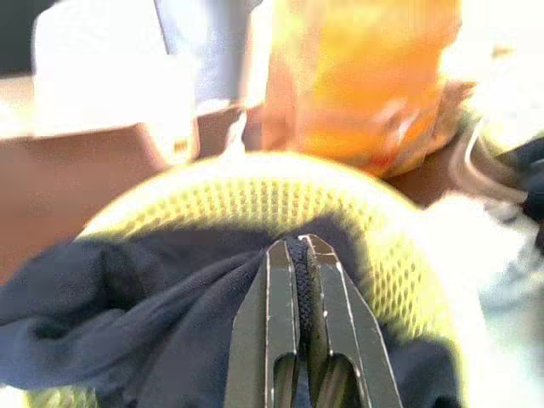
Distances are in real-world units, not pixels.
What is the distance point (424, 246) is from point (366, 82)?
0.473ft

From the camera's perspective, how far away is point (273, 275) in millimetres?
82

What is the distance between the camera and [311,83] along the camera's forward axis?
30.9 centimetres

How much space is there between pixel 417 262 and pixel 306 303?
21.5 cm

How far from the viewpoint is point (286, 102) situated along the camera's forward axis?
35.1cm

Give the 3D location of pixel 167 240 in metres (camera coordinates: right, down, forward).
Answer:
(-0.097, 0.036, 0.317)

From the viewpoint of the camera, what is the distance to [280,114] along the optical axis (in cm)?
37.5

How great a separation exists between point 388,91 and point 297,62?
0.275ft

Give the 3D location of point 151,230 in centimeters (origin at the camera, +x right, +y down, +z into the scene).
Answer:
(-11.1, 2.7, 31.5)

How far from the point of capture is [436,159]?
0.479m

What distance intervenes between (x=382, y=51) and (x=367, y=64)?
0.014 metres

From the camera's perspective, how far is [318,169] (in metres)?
0.334

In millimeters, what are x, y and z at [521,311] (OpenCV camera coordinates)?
(213, 96, 296)

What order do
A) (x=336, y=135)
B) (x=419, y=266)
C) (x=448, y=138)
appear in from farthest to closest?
(x=448, y=138), (x=336, y=135), (x=419, y=266)

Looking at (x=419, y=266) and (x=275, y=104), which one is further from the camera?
(x=275, y=104)

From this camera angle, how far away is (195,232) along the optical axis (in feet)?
1.096

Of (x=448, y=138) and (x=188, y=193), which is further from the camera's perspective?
(x=448, y=138)

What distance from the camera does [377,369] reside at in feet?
0.202

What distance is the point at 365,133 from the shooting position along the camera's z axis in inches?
13.51

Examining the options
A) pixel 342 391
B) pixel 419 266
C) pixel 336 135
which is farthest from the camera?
pixel 336 135

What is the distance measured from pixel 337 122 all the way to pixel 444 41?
108 mm

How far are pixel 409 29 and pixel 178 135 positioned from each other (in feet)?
1.008
